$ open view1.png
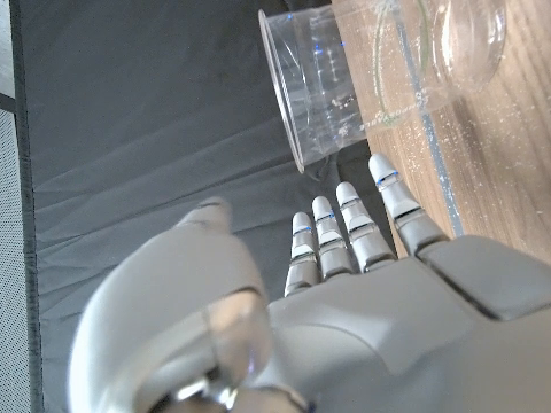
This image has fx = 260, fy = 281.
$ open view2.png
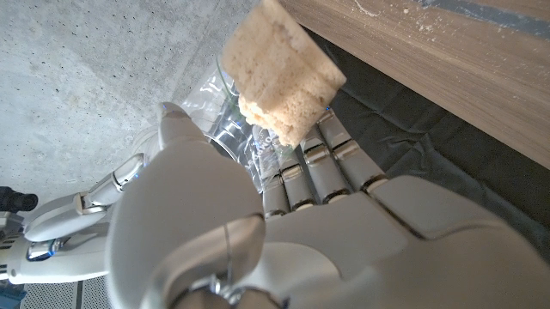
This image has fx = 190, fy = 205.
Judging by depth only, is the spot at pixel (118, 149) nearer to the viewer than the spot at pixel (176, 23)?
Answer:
no
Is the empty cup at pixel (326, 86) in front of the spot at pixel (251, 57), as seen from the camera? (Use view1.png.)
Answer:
yes
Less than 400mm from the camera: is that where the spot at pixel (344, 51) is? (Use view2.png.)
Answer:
no
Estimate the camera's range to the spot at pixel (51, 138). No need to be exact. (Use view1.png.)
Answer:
708mm
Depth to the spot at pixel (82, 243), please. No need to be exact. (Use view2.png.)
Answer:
191mm
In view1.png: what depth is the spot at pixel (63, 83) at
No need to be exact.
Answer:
726mm
